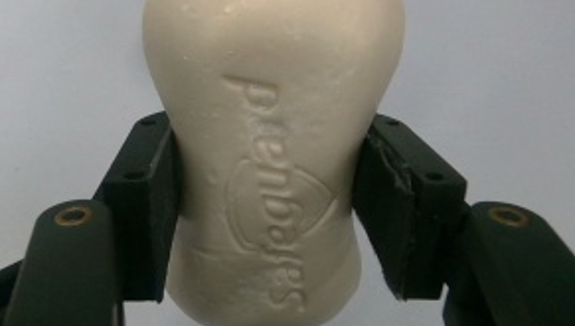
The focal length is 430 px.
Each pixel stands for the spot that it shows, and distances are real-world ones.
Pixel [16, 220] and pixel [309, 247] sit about 0.178 m from each other.
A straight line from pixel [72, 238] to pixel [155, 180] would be 0.018 m long.
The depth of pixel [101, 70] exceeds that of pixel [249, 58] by 0.145 m.
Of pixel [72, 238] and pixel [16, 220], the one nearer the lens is pixel [72, 238].
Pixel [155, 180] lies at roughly 0.077 m from the camera.
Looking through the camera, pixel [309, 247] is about 0.097 m away.
